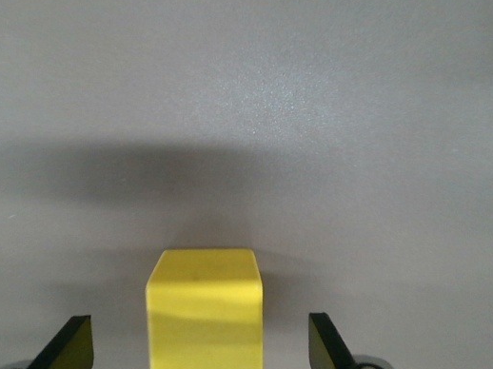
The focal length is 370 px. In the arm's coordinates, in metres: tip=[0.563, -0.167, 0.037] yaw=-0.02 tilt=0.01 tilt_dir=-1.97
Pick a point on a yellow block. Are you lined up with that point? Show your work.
Yellow block: pixel (205, 319)
Spot straight below the gripper: (200, 320)
Offset right in the picture ~ 0.003 m
Offset up in the picture ~ 0.006 m
Picture right, in the arm's axes = (cos(yaw), sin(yaw)) = (cos(-0.02), sin(-0.02)) = (1.000, -0.020)
Picture up, in the arm's axes = (-sin(yaw), cos(yaw)) = (0.020, 1.000)
Move = offset right * picture right + offset up * picture up = 0.003 * (1.000, -0.020) + 0.006 * (0.020, 1.000) = (0.003, 0.006) m
Goal = tip + move = (0.563, -0.167) + (0.003, 0.006) = (0.566, -0.161) m
Distance to move = sqrt(0.003**2 + 0.006**2) = 0.007 m
Lined up (within 0.02 m)? 0.007 < 0.02, so yes
